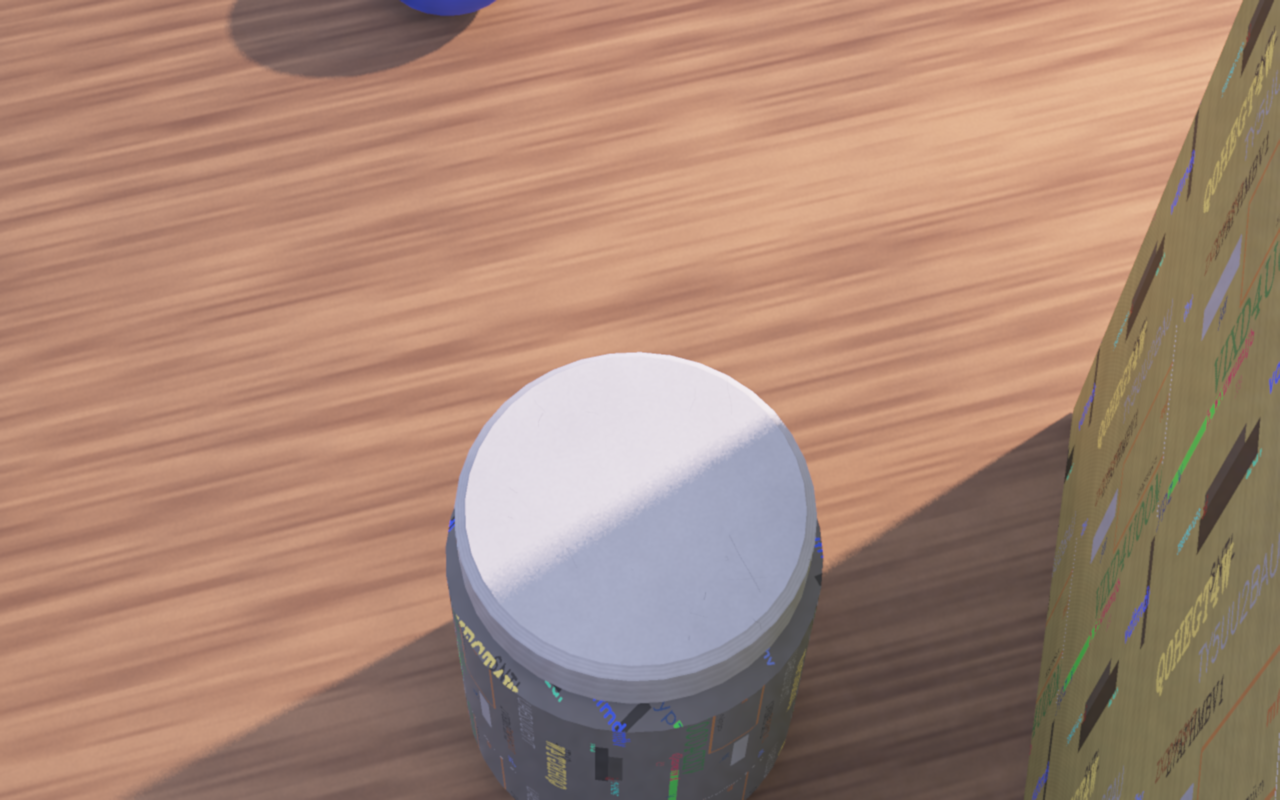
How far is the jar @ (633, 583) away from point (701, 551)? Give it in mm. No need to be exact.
13 mm

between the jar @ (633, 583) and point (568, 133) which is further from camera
Point (568, 133)

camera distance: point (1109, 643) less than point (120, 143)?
Yep

